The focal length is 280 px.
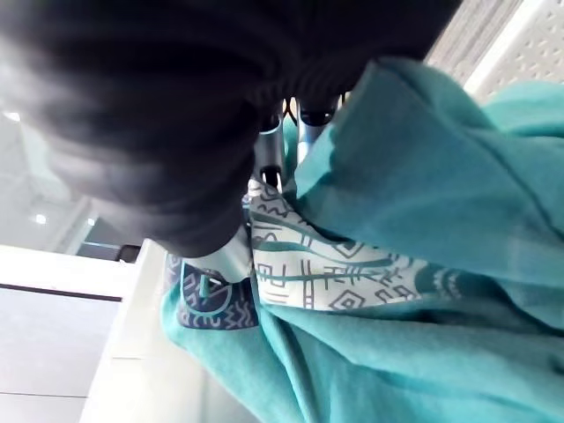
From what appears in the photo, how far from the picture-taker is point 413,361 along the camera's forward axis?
86 millimetres

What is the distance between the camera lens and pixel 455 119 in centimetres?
7.8

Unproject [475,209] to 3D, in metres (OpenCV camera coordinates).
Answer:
(0.061, -0.005, 0.083)

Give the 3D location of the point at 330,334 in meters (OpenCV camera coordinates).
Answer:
(0.019, 0.034, 0.087)

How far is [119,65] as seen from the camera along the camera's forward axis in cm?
4.3

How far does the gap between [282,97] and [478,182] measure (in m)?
0.06

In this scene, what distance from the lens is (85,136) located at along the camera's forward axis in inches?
2.06

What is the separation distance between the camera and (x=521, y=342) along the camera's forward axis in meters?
0.09

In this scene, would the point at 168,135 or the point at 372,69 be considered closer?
the point at 168,135

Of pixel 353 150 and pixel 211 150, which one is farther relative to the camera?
pixel 353 150

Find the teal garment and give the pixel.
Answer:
[424, 194]

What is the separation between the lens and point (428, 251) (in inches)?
3.40

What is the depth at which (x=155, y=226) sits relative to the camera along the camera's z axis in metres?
0.07

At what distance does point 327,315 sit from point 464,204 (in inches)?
2.09

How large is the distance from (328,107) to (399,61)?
29 millimetres

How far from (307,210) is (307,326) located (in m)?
0.04

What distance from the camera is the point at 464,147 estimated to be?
0.250 ft
